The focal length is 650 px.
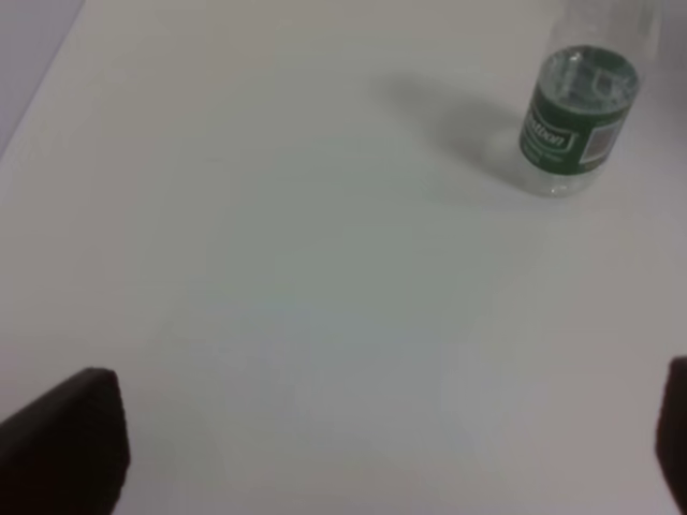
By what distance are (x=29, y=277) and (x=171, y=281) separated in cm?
9.1

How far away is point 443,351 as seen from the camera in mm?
393

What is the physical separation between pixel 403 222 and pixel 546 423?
16.2 centimetres

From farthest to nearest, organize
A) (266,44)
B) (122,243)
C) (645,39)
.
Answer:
(266,44) → (122,243) → (645,39)

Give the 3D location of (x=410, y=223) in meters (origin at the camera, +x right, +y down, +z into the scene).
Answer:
(0.042, -0.026, 0.451)

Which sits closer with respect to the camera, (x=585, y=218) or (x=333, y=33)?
(x=585, y=218)

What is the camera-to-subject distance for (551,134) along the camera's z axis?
16.23 inches

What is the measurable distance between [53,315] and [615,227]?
37.2cm

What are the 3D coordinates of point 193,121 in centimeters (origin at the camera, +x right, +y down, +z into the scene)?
(-12.1, -10.8, 50.8)

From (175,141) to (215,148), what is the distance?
0.032 metres

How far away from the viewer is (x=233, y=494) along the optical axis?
0.341 m

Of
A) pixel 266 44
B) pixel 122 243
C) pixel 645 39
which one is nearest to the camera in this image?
pixel 645 39

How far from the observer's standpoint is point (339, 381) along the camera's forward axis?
0.380 m

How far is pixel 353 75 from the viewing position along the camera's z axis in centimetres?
53.9

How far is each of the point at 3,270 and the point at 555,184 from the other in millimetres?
370

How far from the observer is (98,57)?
55.1cm

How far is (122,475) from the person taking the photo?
0.124m

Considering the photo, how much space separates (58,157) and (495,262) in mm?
326

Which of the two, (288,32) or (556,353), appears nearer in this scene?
(556,353)

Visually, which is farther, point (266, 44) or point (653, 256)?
point (266, 44)

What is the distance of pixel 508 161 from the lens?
483 millimetres

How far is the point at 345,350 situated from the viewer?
0.392 meters

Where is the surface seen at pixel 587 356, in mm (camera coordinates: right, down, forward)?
(142, 57, 392)
